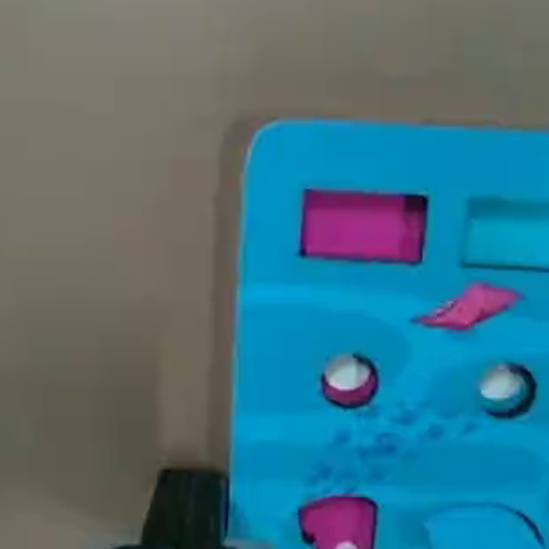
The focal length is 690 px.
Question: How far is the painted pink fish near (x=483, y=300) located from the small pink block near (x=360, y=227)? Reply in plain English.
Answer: A string stretched from the painted pink fish near (x=483, y=300) to the small pink block near (x=360, y=227) would measure 2.9 cm.

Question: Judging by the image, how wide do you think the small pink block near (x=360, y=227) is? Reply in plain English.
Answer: The breadth of the small pink block near (x=360, y=227) is about 1.3 cm.

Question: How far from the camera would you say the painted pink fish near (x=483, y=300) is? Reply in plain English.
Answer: Judging by eye, the painted pink fish near (x=483, y=300) is 13.8 cm from the camera.

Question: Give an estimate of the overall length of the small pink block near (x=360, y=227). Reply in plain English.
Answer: The estimated length of the small pink block near (x=360, y=227) is 2.4 cm.

